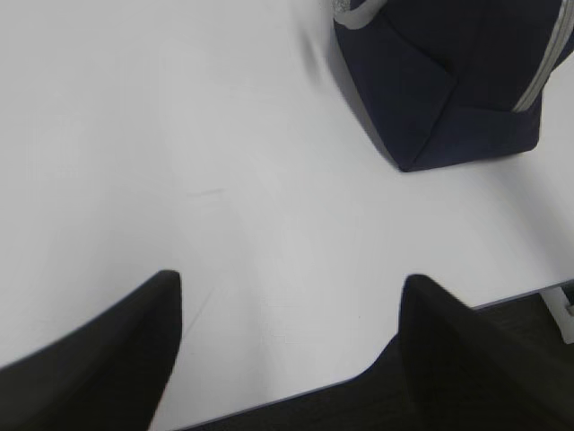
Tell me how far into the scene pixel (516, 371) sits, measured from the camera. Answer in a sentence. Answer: In this image, the depth of pixel (516, 371) is roughly 73 mm.
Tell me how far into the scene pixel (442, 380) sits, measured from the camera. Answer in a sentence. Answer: In this image, the depth of pixel (442, 380) is roughly 96 mm.
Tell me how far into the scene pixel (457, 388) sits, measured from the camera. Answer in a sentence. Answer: In this image, the depth of pixel (457, 388) is roughly 89 mm.
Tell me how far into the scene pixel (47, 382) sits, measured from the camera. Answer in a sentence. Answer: In this image, the depth of pixel (47, 382) is roughly 65 mm.
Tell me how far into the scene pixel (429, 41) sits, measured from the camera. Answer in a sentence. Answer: In this image, the depth of pixel (429, 41) is roughly 318 mm.
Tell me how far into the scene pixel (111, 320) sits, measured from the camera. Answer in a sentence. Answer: In this image, the depth of pixel (111, 320) is roughly 88 mm.
